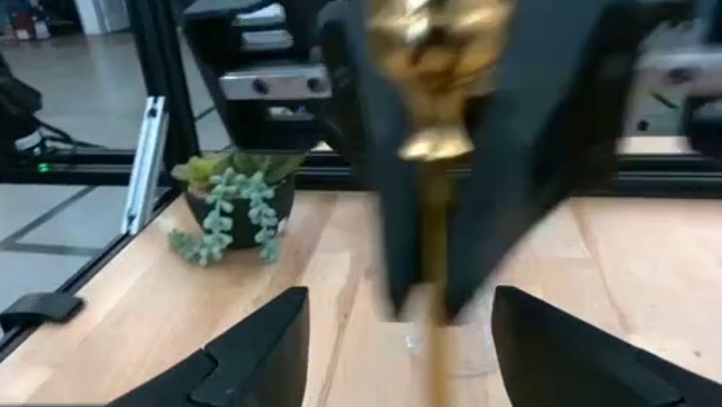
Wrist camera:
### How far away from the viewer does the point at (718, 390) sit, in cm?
6.2 centimeters.

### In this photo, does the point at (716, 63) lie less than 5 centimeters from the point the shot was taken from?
No.

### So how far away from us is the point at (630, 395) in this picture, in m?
0.061 meters.

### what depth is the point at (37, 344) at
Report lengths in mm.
347 millimeters.

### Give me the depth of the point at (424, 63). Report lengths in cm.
9.4 centimeters.

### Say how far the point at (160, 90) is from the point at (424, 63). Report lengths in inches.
20.1 inches.

